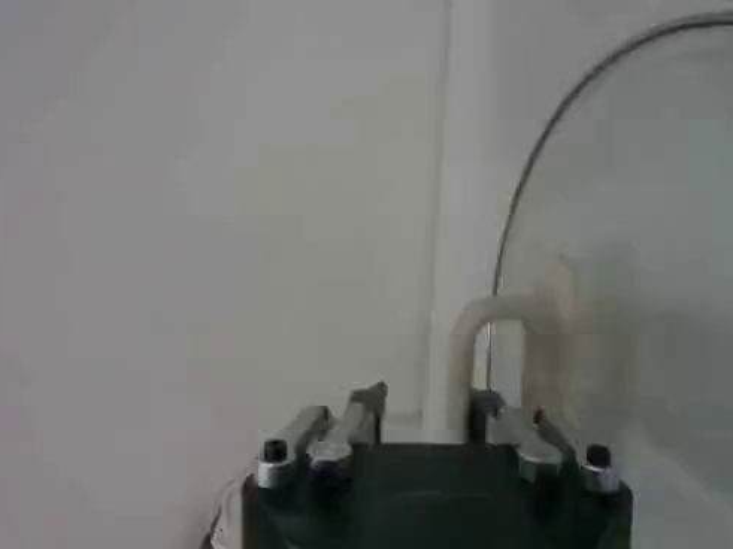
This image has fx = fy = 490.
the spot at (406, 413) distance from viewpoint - 23 inches.
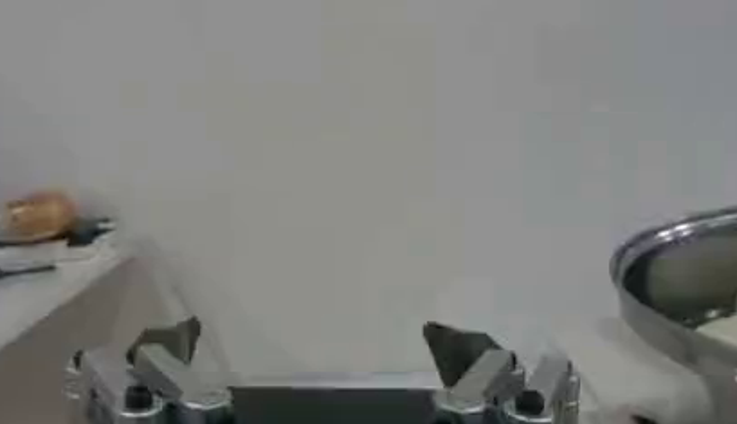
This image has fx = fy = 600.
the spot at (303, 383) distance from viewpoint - 30 inches.
